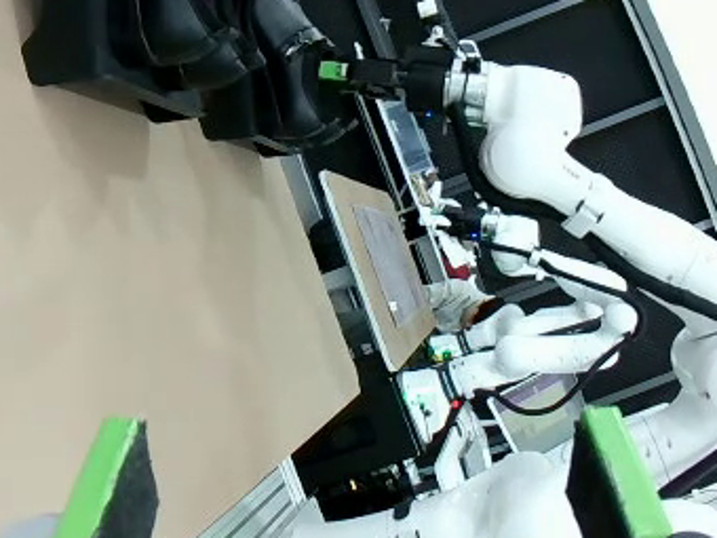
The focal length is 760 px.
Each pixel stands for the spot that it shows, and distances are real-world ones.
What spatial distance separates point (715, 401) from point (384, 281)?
1630 millimetres

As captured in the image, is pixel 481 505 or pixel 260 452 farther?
pixel 481 505

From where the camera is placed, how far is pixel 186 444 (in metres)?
0.630

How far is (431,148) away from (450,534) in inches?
170.56

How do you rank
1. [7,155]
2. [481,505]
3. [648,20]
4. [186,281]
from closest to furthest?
[7,155], [186,281], [481,505], [648,20]

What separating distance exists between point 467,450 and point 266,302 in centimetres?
186.2

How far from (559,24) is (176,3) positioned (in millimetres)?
4676

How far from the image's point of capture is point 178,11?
589mm

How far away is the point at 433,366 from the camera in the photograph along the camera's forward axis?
252.4 cm

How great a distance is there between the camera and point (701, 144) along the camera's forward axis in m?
4.342

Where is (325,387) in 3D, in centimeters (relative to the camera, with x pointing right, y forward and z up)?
(-4.6, 106.3, -16.6)

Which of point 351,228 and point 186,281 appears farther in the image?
point 351,228

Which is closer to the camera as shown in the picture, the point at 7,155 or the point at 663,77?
the point at 7,155

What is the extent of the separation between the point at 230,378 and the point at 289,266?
37.0 centimetres

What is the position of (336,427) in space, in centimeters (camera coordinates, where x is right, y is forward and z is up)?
(-6.7, 225.9, -47.4)

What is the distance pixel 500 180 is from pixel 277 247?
0.339 meters

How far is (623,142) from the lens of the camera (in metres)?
4.696

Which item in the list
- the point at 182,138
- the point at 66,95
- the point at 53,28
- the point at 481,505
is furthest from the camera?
the point at 481,505

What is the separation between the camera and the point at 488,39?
4.897 m

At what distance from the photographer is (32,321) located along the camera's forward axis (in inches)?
19.13

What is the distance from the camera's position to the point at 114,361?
570 millimetres

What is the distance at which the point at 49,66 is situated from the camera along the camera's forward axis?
578 millimetres

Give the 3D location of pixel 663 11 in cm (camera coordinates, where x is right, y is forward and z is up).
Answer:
(188.5, 427.6, 156.7)
